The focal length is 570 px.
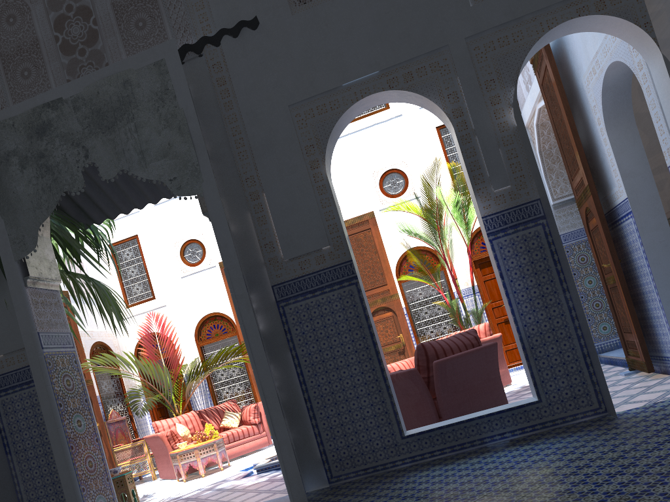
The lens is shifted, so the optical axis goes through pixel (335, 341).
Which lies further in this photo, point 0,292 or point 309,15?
point 0,292

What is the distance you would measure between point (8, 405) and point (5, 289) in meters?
0.68

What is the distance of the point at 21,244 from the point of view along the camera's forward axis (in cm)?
301

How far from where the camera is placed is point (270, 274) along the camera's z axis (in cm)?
307

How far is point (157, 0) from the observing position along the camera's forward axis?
3176 millimetres

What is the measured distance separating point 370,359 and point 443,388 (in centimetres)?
73

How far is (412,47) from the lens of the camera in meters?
2.92

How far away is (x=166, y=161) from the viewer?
2868mm

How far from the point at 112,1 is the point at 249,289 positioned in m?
1.82

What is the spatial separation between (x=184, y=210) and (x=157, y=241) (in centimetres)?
59

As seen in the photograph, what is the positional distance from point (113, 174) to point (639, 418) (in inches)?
109

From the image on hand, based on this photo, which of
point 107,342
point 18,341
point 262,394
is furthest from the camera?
point 107,342

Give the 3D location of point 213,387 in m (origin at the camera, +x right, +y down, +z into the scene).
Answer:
(-1.70, 0.65, 8.04)

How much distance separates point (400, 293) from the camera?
24.8 ft

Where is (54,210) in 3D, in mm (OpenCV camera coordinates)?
(-1905, -889, 3895)

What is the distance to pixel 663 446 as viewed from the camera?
2.00 metres

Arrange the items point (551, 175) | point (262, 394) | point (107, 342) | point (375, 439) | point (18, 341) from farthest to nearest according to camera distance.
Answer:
point (107, 342)
point (551, 175)
point (18, 341)
point (375, 439)
point (262, 394)

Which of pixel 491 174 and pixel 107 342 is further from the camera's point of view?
pixel 107 342

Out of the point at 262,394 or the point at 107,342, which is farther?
the point at 107,342

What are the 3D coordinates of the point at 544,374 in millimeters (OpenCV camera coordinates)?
(1033, 165, 2822)

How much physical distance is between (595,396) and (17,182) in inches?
123

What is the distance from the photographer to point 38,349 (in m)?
2.99

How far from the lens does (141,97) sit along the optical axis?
2.88 m
